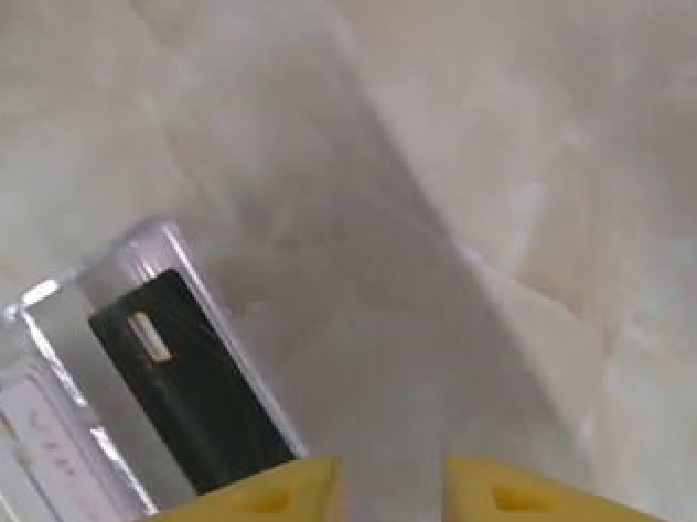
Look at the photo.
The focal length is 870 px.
Prompt: Does the surface at (x=537, y=80) lie beyond 40 cm of the camera? Yes or no?
Response: No.

Prompt: For this image, determine the depth of the surface at (x=651, y=137). [cm]
Response: 22.7 cm.

Prompt: Along the viewing direction, how far away is the surface at (x=54, y=219) in cm?
Response: 21.8 cm.

Prompt: Find the distance between the surface at (x=510, y=435) and the camera. [cm]
Response: 23.1 cm.

Prompt: Tell me the distance between the surface at (x=54, y=219) and the surface at (x=651, y=137). [cm]
Response: 15.6 cm.

Prompt: Find the real distance, not the image one, between the surface at (x=537, y=80) and the surface at (x=23, y=181). [cm]
Response: 13.3 cm.

Prompt: Work out how far the surface at (x=391, y=98) is from the camera's viewpoint. [cm]
Response: 22.2 cm.

